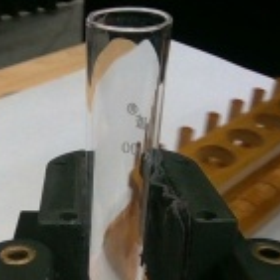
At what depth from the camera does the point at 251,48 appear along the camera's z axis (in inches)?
46.26

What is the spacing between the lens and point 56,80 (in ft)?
1.64

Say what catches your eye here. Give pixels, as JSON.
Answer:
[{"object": "upright clear glass test tube", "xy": [126, 163]}]

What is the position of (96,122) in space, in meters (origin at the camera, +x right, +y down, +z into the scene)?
(-0.008, -0.003, 0.078)

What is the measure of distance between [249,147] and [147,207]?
7.22 inches

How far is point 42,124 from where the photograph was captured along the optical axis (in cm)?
41.9

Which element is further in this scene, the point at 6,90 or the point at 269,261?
the point at 6,90

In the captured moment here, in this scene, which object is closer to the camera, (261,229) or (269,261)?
(269,261)

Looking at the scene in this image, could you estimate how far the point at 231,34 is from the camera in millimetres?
1207

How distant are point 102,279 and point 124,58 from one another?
0.144 feet

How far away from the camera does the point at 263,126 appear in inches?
11.83

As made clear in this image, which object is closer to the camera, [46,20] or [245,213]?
[245,213]

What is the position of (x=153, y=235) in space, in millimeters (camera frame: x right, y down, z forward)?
(3, 20, 90)

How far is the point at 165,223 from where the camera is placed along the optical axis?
0.08 meters

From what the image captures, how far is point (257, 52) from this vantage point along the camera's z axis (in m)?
1.17

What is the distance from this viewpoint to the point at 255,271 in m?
0.07
